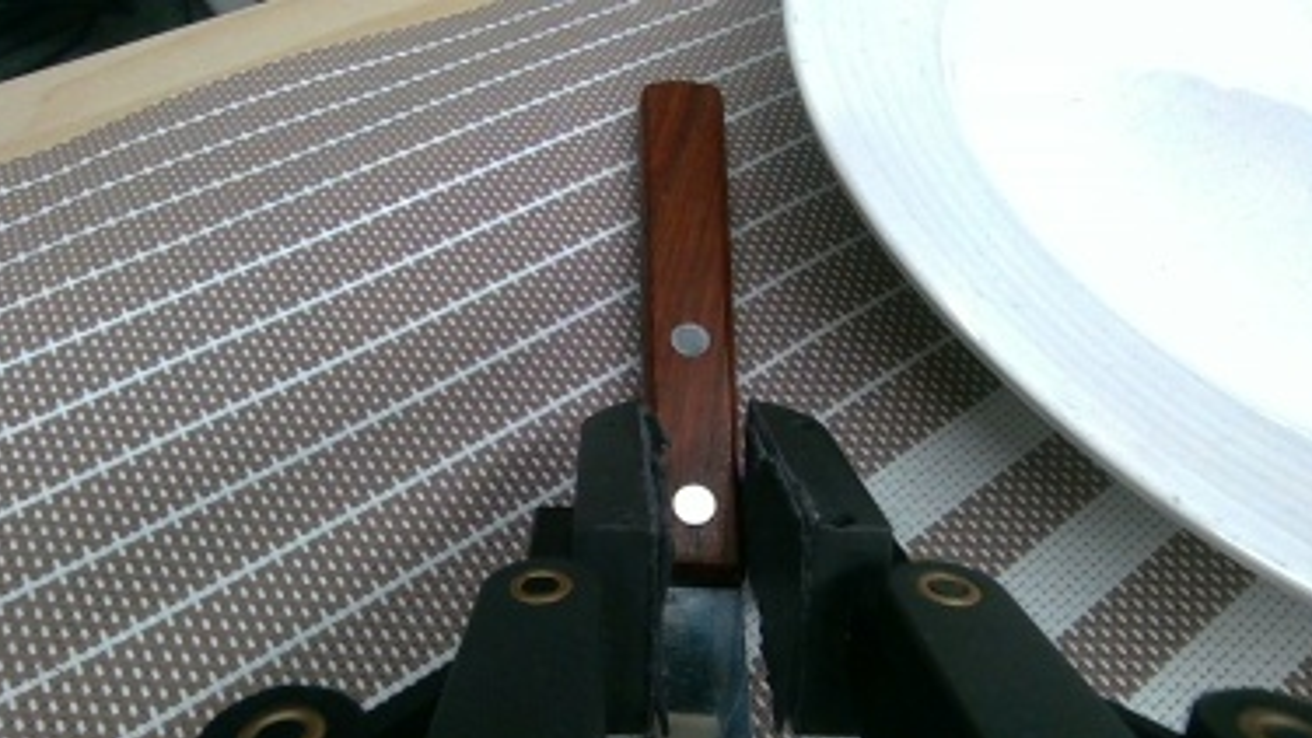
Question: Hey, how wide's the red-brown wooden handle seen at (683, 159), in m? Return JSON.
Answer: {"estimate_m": 0.012}

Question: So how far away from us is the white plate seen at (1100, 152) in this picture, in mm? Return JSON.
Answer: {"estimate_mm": 151}

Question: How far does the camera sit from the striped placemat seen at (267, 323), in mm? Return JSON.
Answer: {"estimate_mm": 125}

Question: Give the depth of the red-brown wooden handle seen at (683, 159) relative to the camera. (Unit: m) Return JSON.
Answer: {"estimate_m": 0.128}

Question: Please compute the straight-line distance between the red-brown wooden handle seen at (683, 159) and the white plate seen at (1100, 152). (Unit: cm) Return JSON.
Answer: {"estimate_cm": 8.9}

